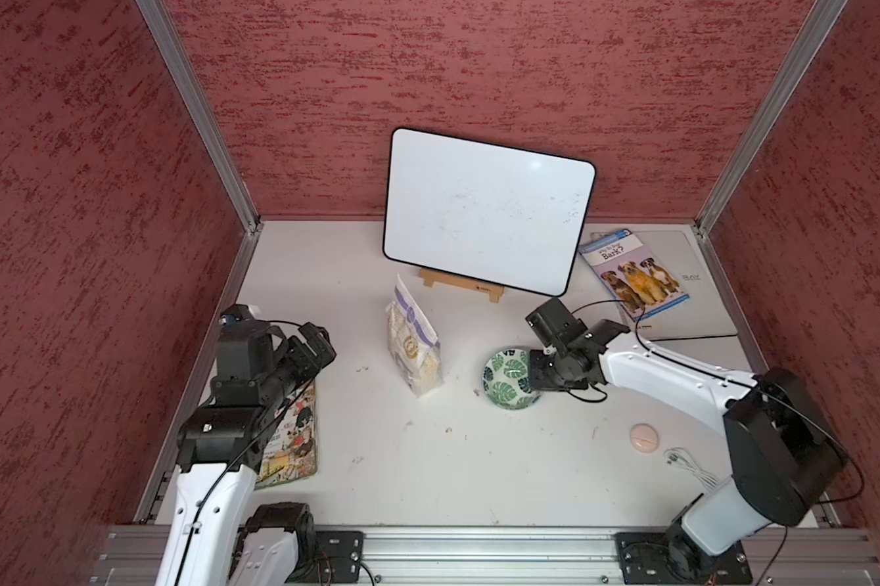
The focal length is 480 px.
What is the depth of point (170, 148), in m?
0.93
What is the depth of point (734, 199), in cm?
116.9
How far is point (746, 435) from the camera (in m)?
0.45
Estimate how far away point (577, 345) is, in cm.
65.1
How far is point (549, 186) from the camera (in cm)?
91.9
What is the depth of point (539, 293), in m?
1.03
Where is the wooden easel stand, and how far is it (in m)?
(494, 292), 1.042 m
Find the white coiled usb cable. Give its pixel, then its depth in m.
(674, 455), 0.849 m
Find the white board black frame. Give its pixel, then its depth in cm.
(514, 217), 98.3 cm
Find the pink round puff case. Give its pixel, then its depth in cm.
(645, 437), 87.1 cm
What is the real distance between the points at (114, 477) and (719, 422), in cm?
90.0
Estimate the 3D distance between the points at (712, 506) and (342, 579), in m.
0.55
